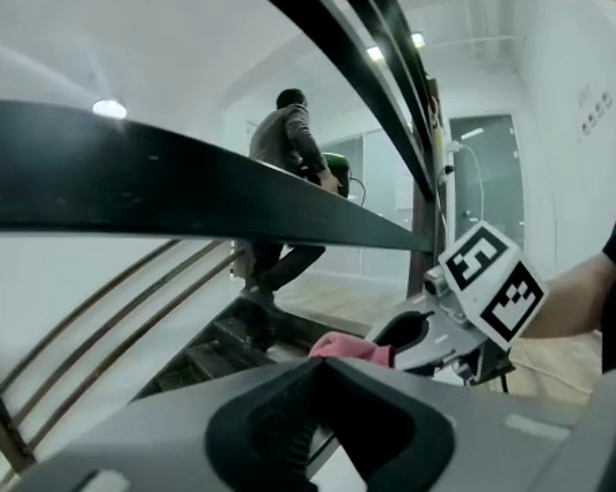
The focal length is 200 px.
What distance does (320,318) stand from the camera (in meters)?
1.004

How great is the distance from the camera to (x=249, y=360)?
0.976 metres

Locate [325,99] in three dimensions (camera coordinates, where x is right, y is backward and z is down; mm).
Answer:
(264, -3131, -2535)

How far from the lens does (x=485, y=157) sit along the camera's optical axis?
5.844ft

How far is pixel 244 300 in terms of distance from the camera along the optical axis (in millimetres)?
1328

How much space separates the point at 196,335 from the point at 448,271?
4.598ft

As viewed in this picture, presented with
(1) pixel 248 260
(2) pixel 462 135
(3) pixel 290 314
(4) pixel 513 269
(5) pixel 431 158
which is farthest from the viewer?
(2) pixel 462 135

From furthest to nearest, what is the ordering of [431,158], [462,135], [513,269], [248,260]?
[462,135]
[248,260]
[431,158]
[513,269]

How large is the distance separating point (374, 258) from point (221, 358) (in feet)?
7.148

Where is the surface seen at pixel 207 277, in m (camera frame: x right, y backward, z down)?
(-0.669, -1.288, 0.204)

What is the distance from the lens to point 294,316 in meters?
1.044

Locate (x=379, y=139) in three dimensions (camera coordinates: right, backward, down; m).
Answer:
(0.974, -2.598, -1.501)

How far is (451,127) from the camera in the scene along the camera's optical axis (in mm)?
2005

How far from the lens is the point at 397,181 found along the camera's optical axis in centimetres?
246.1

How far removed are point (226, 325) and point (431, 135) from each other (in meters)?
1.397

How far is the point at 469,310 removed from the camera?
113 millimetres

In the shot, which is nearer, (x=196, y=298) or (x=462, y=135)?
(x=196, y=298)

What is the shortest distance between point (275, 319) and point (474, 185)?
2.484 metres

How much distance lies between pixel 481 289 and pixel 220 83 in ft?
9.152

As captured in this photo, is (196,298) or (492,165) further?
(492,165)

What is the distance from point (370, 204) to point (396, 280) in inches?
42.40

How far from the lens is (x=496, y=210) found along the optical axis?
1.728 metres

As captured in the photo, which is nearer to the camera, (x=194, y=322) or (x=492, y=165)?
(x=194, y=322)
